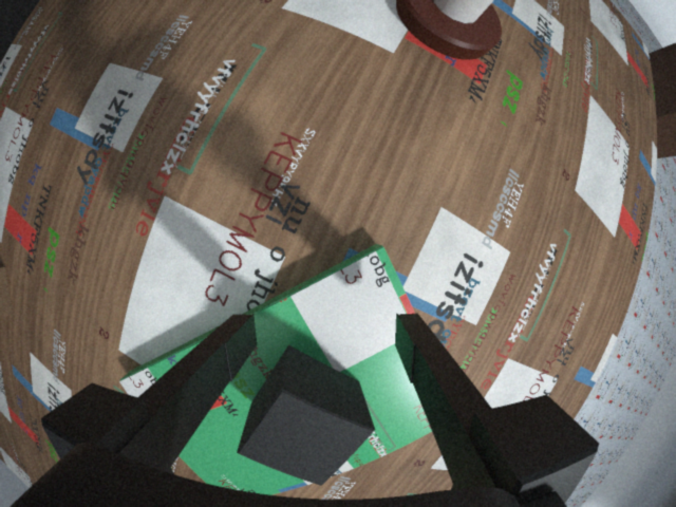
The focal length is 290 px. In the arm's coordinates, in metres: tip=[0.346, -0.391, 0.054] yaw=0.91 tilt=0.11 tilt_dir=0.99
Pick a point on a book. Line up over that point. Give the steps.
Book: pixel (326, 332)
Where the gripper would land: (321, 312)
Gap right in the image ≈ 0.003 m
Gap up in the image ≈ -0.013 m
Image right, in the arm's axes = (cos(yaw), sin(yaw)) = (cos(0.91), sin(0.91)) = (0.614, 0.790)
Image up, in the arm's axes = (-sin(yaw), cos(yaw)) = (-0.790, 0.614)
Move = gap right × image right + gap up × image up = 0.003 × (0.614, 0.790) + (-0.013) × (-0.790, 0.614) = (0.012, -0.006) m
Target = tip + move = (0.346, -0.391) + (0.012, -0.006) = (0.358, -0.397) m
Length of the move = √(0.012² + (-0.006)²) = 0.013 m
Lined up to begin with (within 0.02 m)? 0.013 < 0.02, so yes
